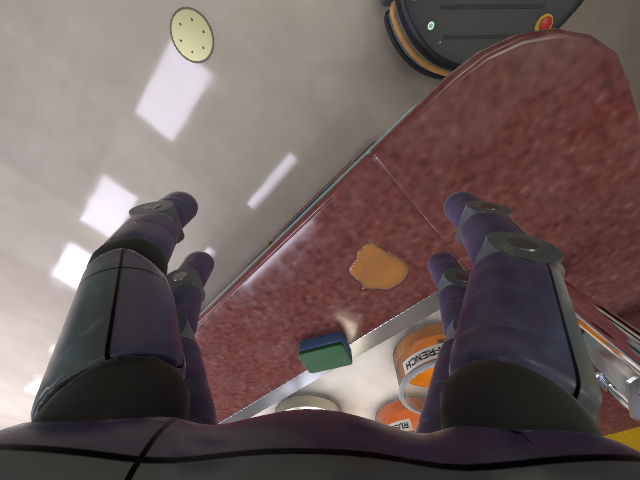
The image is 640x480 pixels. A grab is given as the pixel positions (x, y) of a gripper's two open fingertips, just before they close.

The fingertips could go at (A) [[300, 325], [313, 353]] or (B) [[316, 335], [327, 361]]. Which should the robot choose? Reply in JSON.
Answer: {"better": "B", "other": "finger_hits_object"}

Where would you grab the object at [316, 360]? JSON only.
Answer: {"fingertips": [[325, 332], [353, 352]]}

